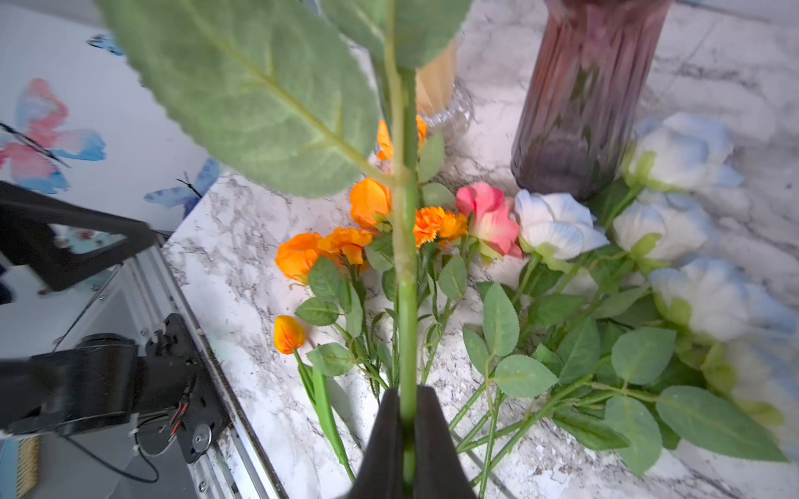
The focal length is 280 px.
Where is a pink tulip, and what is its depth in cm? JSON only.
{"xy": [481, 200], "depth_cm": 28.2}
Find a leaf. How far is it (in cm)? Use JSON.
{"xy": [703, 418], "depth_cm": 19.2}
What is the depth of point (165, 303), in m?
0.467
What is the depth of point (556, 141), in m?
0.237
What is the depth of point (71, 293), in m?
0.511
